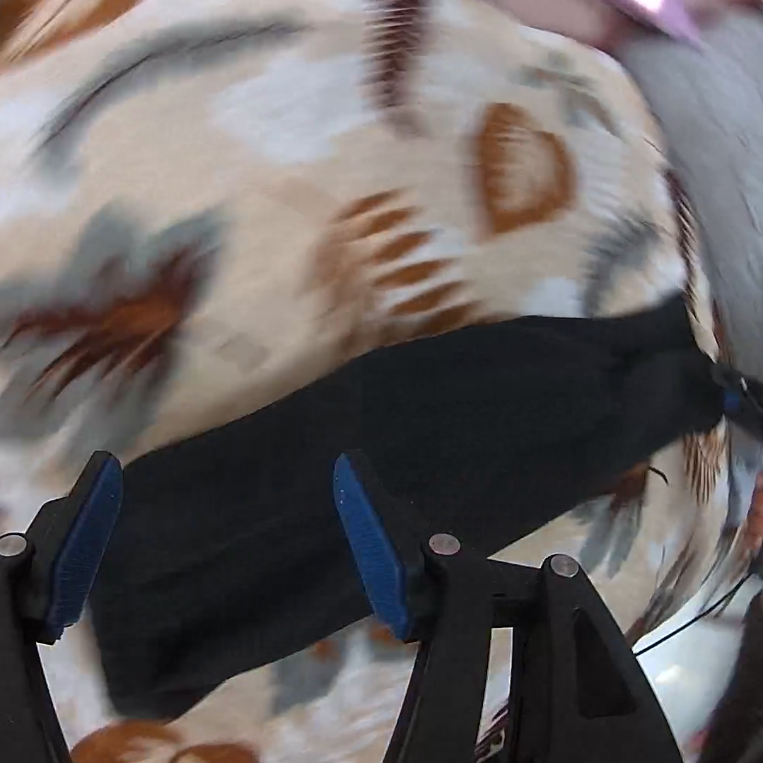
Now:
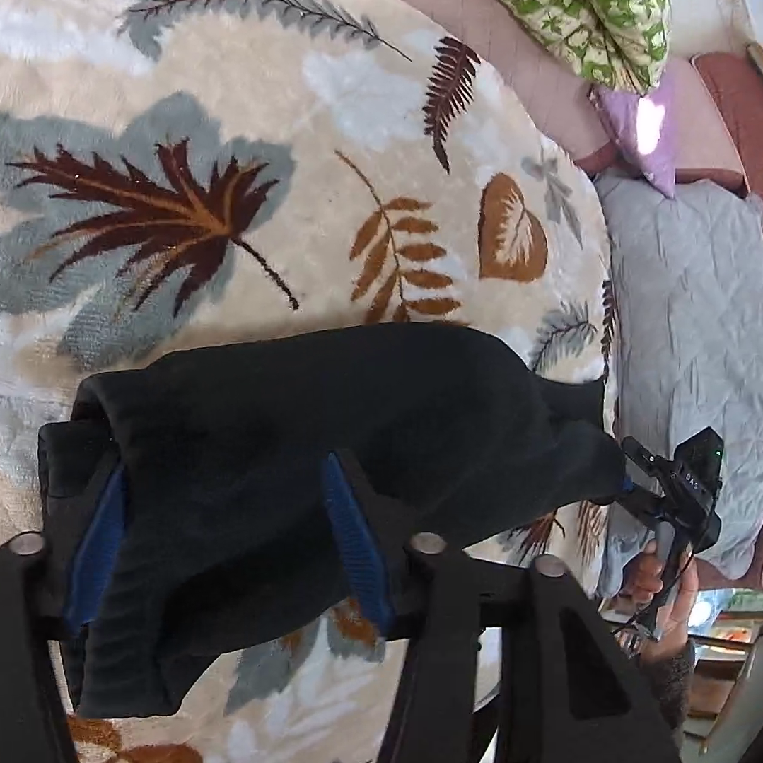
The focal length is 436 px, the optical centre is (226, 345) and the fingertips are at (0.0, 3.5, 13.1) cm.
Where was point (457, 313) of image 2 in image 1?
[462, 295]
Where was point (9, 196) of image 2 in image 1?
out of view
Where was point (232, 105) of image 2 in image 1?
[153, 192]
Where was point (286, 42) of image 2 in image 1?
[194, 93]
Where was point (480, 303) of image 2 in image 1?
[492, 271]
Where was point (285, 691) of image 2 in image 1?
[329, 696]
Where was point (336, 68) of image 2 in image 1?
[256, 91]
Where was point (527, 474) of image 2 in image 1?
[579, 452]
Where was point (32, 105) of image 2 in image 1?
out of view
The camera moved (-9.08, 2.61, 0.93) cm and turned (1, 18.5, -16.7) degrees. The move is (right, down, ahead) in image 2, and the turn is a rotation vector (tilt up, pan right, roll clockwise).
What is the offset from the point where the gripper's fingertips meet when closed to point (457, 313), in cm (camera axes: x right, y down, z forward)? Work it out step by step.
In image 1: (462, 295)
Lens distortion: significant, but it mostly cancels in the depth
With the camera's turn undone = (462, 295) rotated by (-1, -18.5, 16.7) degrees = (307, 351)
Parallax in x = 307 − 457 = -150 px
Pixels from centre = 307 − 226 = 81 px
Depth = (focal length × move right − pixels from centre × move ahead) ÷ parallax = (436 × (-9.08) − 81 × 0.93) ÷ (-150) = (-3958.88 − 75.33) ÷ (-150) = -4034.21 ÷ (-150) = 26.9 cm
Right of the camera ≈ 15.8 cm
Down from the camera ≈ -2.2 cm
From the fingertips = (right, down, depth) − fingertips = (15.8, -2.2, 26.9) − (0.0, 3.5, 13.1) = (15.8, -5.7, 13.8) cm
Between the fingers? no
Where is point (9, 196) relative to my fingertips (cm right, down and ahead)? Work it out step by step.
In image 1: out of view, so can't triangulate
Depth by eye ≈ 15.1 cm
Right of the camera ≈ -8.6 cm
Down from the camera ≈ -5.9 cm
From the fingertips = (right, down, depth) − fingertips = (-8.6, -5.9, 15.1) − (0.0, 3.5, 13.1) = (-8.6, -9.4, 2.0) cm
Between the fingers? no
